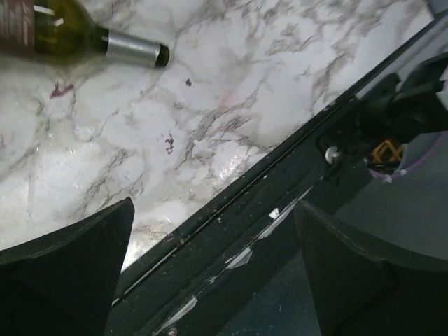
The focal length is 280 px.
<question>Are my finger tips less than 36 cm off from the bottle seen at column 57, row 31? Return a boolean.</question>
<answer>True</answer>
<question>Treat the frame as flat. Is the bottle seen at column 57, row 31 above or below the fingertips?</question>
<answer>Above</answer>
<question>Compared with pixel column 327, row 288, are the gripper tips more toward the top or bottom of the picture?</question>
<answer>Top</answer>
